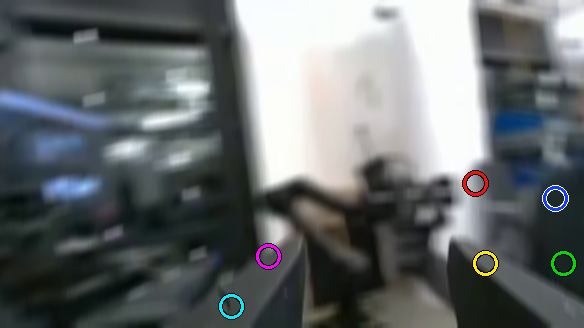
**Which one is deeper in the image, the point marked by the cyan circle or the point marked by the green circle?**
the point marked by the green circle

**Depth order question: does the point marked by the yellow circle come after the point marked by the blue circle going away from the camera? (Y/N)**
N

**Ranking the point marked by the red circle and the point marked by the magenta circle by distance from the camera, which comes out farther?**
the point marked by the red circle

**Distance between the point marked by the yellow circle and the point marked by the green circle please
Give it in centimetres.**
88 centimeters

